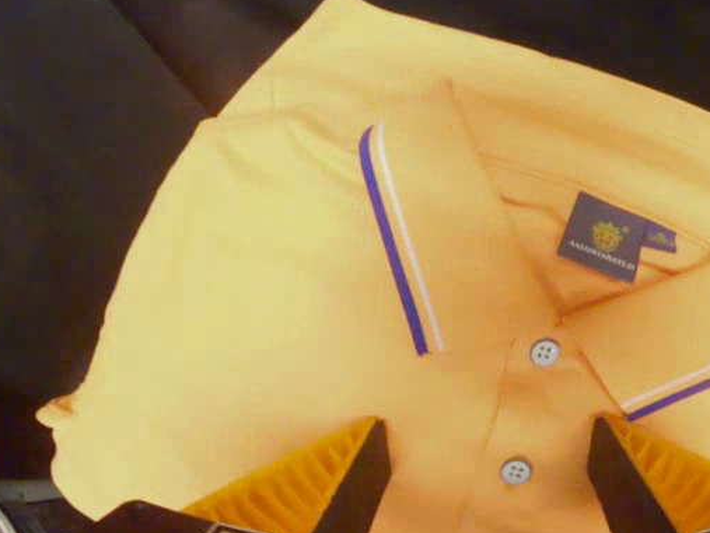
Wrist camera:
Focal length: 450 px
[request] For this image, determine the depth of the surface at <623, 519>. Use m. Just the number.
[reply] 0.086
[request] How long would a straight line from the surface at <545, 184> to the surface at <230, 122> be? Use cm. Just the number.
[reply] 14.2
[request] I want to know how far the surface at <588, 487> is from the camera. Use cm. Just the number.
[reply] 11.4
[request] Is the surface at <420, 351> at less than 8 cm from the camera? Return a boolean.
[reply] False
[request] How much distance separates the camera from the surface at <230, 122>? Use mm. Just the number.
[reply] 195
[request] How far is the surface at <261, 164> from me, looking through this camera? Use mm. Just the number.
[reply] 182
